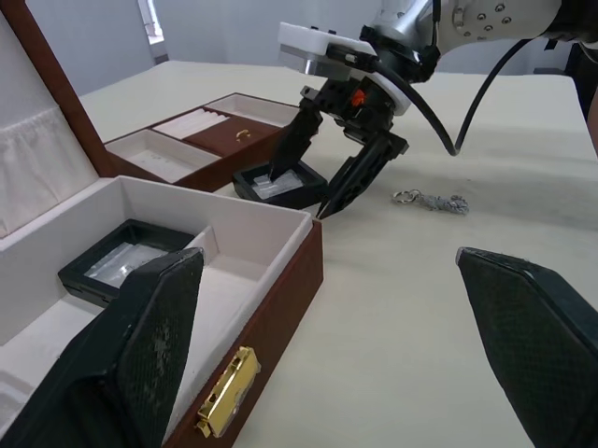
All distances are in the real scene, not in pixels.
the point at (149, 397) → the point at (196, 123) length - 16.8 inches
the point at (106, 289)-the point at (229, 114) closer to camera - the point at (106, 289)
lens-to-point at (196, 123) distance - 17.8 inches
farther one between the point at (149, 397) and the point at (195, 249) - the point at (195, 249)
